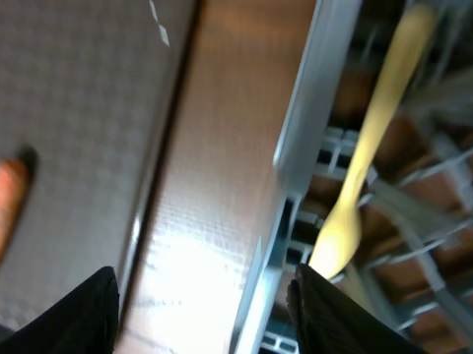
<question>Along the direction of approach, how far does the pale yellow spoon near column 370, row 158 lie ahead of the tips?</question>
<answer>0.093m</answer>
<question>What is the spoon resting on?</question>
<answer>A grey rack with open slots</answer>
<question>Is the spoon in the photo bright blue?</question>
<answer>No, it's yellow</answer>
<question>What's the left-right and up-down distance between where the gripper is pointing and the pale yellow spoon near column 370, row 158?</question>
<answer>right 0.094m / up 0.006m</answer>
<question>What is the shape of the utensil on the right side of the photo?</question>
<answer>Long handle with a rounded end</answer>
